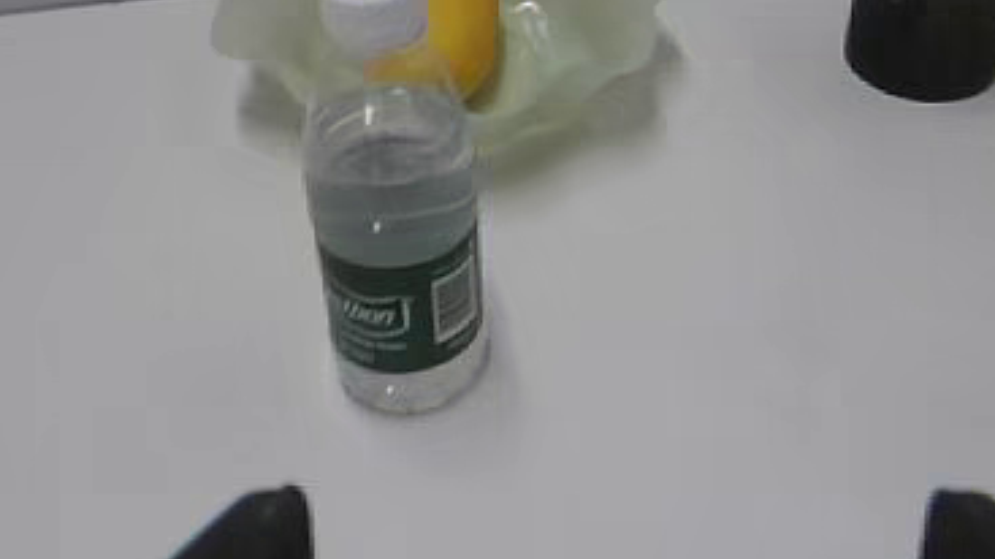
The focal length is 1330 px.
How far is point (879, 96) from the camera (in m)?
0.657
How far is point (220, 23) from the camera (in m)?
0.621
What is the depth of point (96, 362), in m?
0.520
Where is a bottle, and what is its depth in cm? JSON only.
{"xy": [391, 183], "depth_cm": 43.4}
